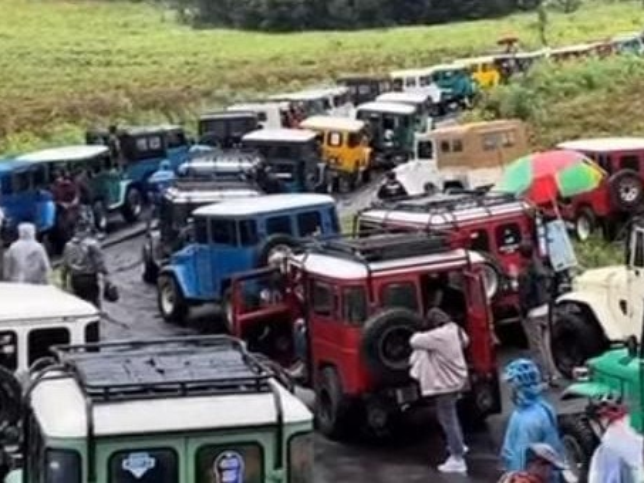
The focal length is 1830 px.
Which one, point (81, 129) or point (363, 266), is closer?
point (363, 266)

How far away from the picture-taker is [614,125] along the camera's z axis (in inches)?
1572

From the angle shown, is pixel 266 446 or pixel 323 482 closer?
pixel 266 446

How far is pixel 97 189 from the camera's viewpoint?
35402 mm

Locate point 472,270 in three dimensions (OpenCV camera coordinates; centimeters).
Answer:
(146, 28, 1772)

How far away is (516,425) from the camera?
1122cm

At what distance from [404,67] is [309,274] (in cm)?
5323

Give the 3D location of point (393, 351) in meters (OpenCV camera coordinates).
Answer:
(0.67, 1.04, 17.23)

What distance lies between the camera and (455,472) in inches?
636

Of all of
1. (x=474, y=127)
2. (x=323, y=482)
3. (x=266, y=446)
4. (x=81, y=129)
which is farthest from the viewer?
(x=81, y=129)

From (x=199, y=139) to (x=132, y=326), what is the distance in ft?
61.1

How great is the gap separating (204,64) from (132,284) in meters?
44.4

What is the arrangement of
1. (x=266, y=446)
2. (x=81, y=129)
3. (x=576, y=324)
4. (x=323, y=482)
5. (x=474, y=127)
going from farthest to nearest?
1. (x=81, y=129)
2. (x=474, y=127)
3. (x=576, y=324)
4. (x=323, y=482)
5. (x=266, y=446)

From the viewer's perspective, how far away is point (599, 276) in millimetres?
20945

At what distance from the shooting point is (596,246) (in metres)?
28.4

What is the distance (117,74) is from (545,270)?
155 ft

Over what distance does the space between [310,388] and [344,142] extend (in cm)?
2312

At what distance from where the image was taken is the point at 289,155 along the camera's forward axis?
122ft

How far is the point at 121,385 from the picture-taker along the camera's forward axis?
10148mm

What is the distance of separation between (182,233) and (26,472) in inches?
622

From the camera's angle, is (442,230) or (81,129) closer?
(442,230)

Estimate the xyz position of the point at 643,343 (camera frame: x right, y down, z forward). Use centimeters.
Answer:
(259, 82, 1473)

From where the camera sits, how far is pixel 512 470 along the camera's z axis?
36.1 feet
